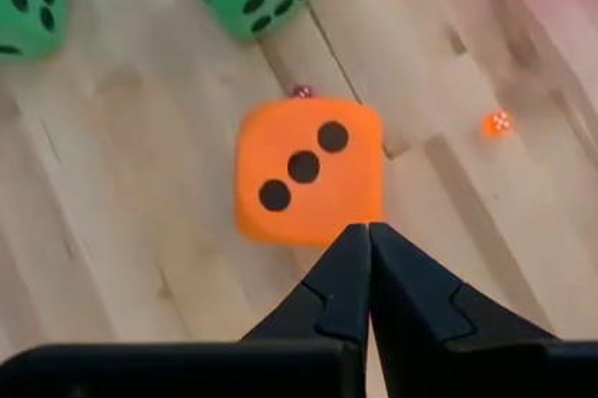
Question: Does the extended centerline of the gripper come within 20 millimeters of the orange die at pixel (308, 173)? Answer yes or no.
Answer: no

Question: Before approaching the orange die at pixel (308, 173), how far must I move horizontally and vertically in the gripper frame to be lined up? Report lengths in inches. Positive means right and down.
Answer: [-0.9, 1.3]

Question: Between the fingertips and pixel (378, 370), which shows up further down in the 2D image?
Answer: pixel (378, 370)

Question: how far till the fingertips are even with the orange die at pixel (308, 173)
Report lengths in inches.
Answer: 5.3

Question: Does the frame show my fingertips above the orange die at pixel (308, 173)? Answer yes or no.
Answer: no

